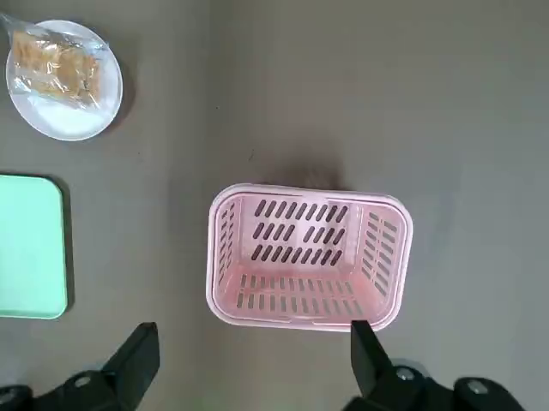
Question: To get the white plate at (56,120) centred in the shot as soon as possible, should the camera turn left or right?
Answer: Left

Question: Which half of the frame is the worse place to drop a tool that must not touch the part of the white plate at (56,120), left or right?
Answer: Left

